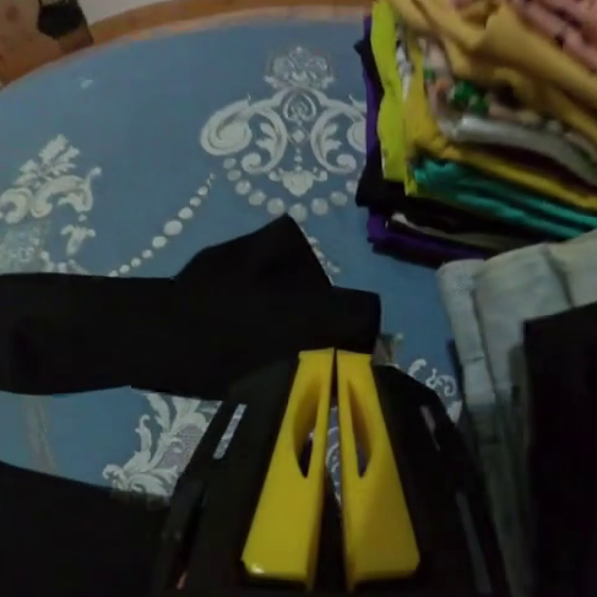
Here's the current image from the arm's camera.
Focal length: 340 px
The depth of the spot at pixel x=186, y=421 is 28.2cm.
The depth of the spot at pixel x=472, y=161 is 19.2cm.
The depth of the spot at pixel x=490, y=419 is 13.2cm.
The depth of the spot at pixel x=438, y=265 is 32.5cm.
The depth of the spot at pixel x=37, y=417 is 29.4cm.
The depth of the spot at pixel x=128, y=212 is 38.8cm.
